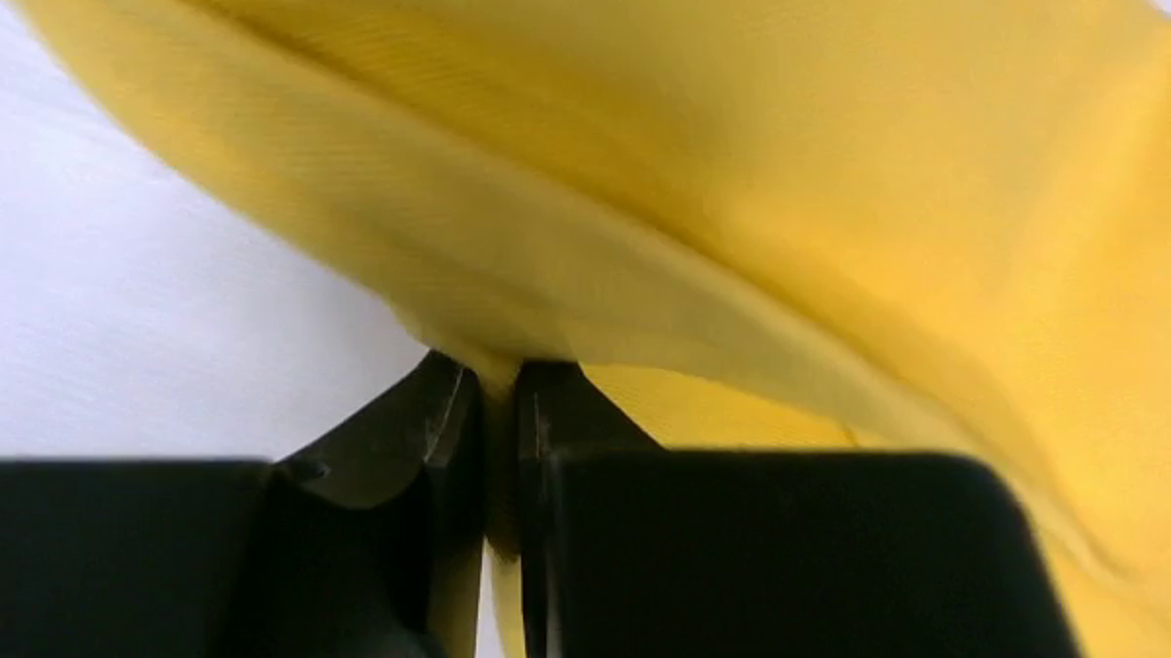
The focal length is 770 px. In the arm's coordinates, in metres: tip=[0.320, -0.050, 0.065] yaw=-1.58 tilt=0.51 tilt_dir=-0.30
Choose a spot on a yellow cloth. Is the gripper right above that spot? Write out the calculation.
Yellow cloth: at (744, 73)
Where the gripper would land: (500, 292)
Gap right in the picture ≈ 0.052 m
Gap up in the picture ≈ 0.044 m
Picture right, in the arm's axes = (cos(yaw), sin(yaw)) = (cos(-1.58), sin(-1.58)) = (-0.009, -1.000)
Picture up, in the arm's axes = (-sin(yaw), cos(yaw)) = (1.000, -0.009)
Move = gap right · picture right + gap up · picture up = 0.052 · (-0.009, -1.000) + 0.044 · (1.000, -0.009) = (0.044, -0.052) m
New position = tip + move = (0.320, -0.050) + (0.044, -0.052) = (0.364, -0.102) m
Distance to move = √(0.044² + (-0.052)²) = 0.068 m
Lined up (within 0.02 m)? 0.068 ≥ 0.02, so no
